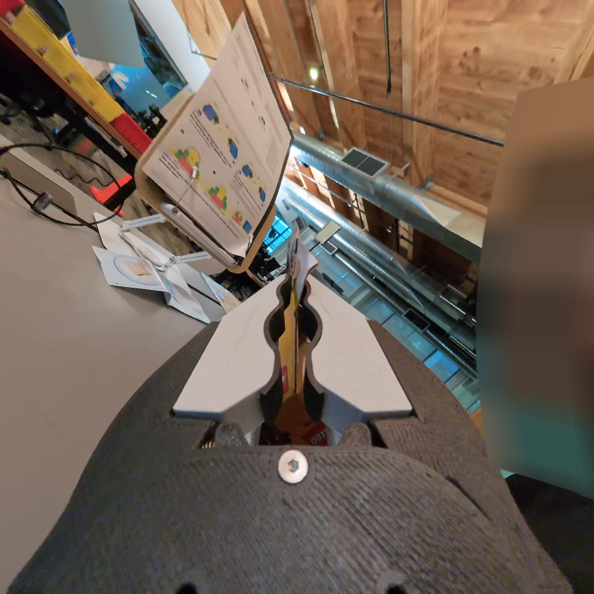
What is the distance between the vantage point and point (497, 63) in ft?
6.83

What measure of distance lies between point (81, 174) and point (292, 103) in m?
3.36

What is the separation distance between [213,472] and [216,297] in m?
0.81

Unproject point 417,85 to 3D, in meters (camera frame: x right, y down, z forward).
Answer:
(1.170, -2.051, 2.420)

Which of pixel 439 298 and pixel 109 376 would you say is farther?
pixel 439 298

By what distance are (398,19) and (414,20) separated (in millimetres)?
665

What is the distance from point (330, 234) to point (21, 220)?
122.79 inches

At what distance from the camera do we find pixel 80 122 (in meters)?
1.34

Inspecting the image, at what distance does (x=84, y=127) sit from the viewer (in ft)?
4.45

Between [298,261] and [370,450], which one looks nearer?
[370,450]

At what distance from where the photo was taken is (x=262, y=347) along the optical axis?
0.273ft

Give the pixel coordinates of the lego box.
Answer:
[290, 337]

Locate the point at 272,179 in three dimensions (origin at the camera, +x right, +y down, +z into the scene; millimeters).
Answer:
(-67, -315, 669)

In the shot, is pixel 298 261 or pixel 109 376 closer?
pixel 298 261

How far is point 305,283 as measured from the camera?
120 mm

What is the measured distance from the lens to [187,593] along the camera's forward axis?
3.8cm

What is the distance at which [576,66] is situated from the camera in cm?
152.9

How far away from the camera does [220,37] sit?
16.165ft
